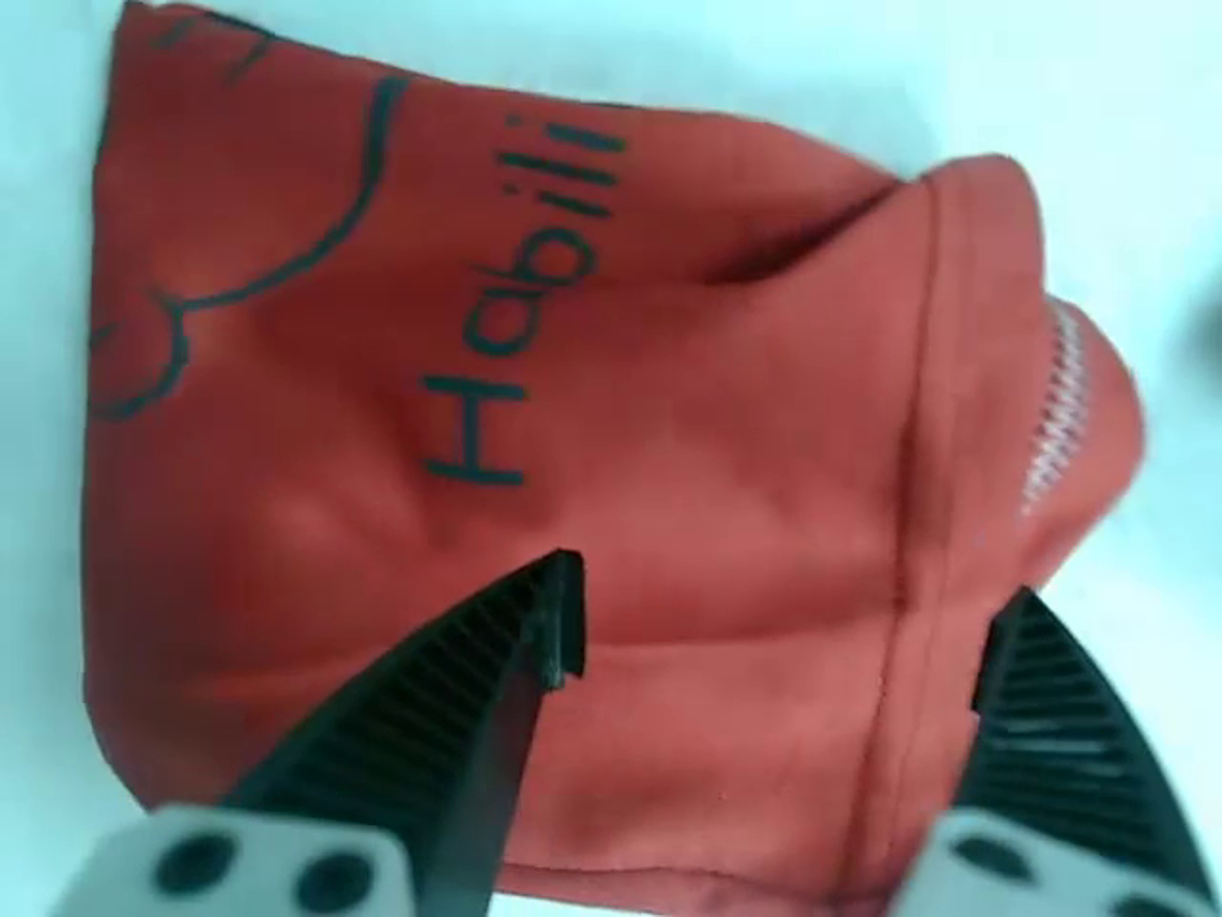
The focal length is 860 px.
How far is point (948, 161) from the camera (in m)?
0.151
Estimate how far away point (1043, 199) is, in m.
0.152
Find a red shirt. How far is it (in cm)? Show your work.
Position in the image: (669, 383)
Opposite edges: (90, 400), (1047, 579)
Size in the image = sqrt((1047 - 90)^2 + (579 - 400)^2) = 974 px
Actual size ≈ 18.4 cm
Distance = focal length * actual size / size in the image = 860 * 18.4 / 974 = 16.2 cm
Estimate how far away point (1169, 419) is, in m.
0.162
